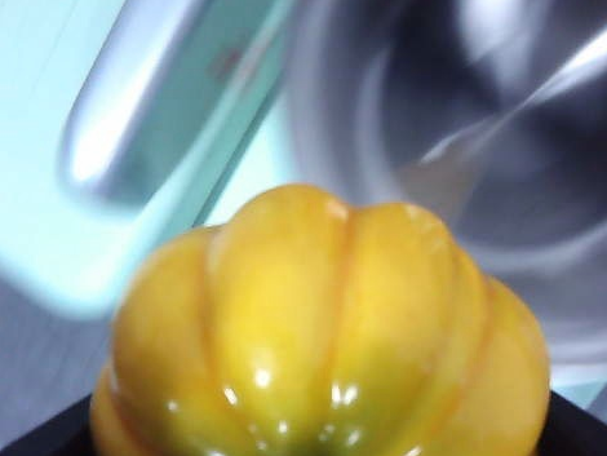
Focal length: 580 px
which one is more distant the spot at [10, 287] or the spot at [140, 331]
spot at [10, 287]
how far away is the spot at [48, 137] from the camera in this shot
(in centimeters)
23.2
Quick check: how far is the spot at [48, 137] from the spot at [483, 137], in centimeters?
16.5
How far does the spot at [247, 314] lie from the point of view of this shot, in centimeters?
7.9
